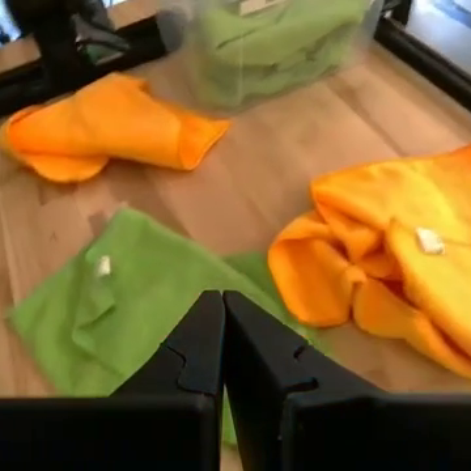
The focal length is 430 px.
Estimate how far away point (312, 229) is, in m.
0.352
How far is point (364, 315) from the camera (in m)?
0.314
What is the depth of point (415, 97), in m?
0.463
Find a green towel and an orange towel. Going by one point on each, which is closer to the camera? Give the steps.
Green towel: pixel (94, 321), depth ≈ 35.5 cm
Orange towel: pixel (429, 250), depth ≈ 31.3 cm
Compare the depths: 31.3 < 35.5
Closer to the camera: orange towel
